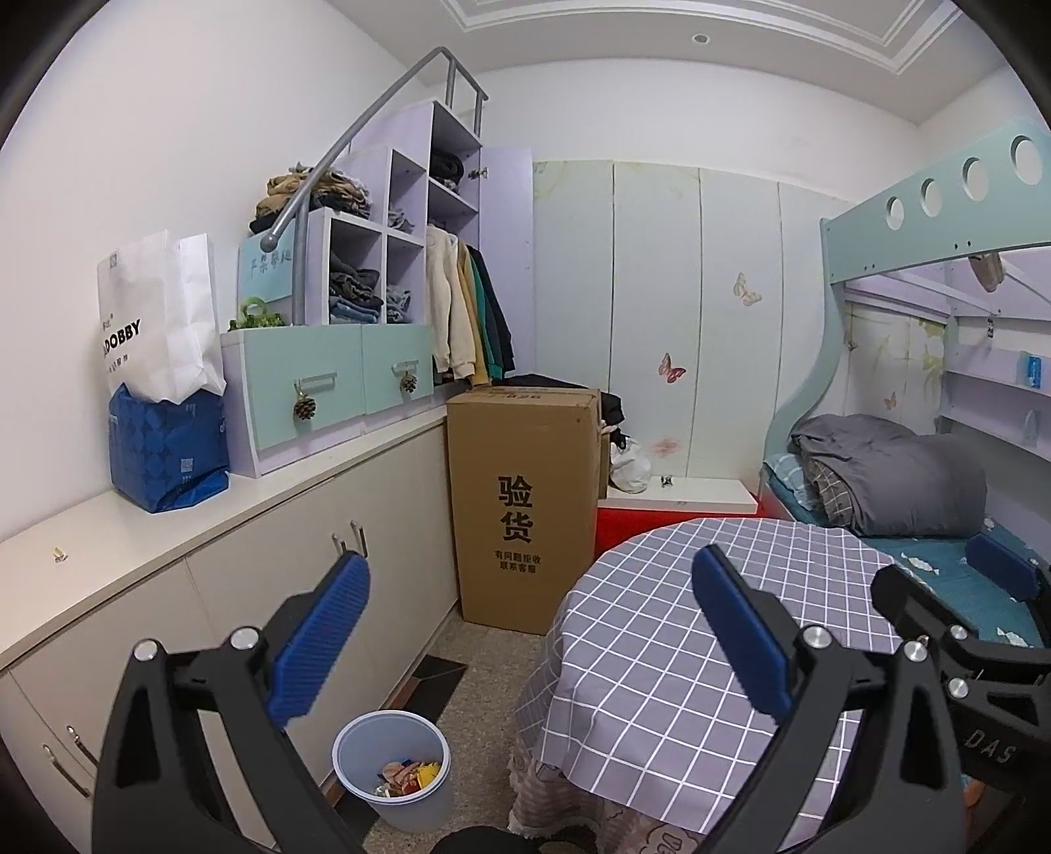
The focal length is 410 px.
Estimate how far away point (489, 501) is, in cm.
125.5
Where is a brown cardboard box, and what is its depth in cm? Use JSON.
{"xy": [523, 449], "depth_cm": 118.2}
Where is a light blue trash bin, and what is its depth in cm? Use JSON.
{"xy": [378, 740], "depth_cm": 69.0}
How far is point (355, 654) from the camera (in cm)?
81.1
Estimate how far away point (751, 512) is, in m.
1.448
